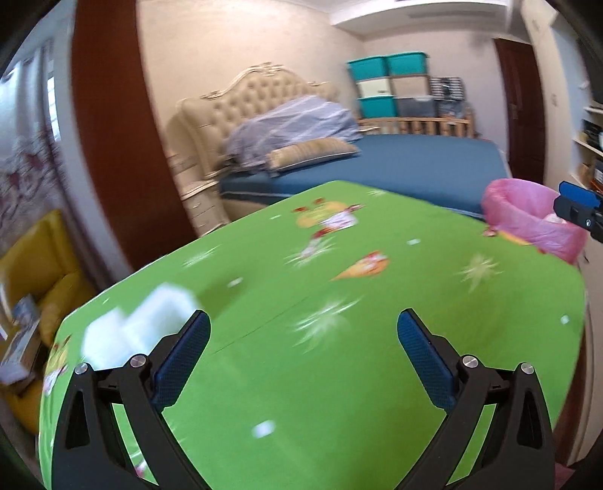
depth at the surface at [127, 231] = 57 centimetres
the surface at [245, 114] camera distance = 182 centimetres
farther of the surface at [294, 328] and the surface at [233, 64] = the surface at [233, 64]
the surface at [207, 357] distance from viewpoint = 20 centimetres
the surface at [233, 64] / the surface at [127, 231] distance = 206 centimetres
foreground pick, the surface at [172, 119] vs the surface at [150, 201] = the surface at [150, 201]
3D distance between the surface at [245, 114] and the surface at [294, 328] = 213 centimetres
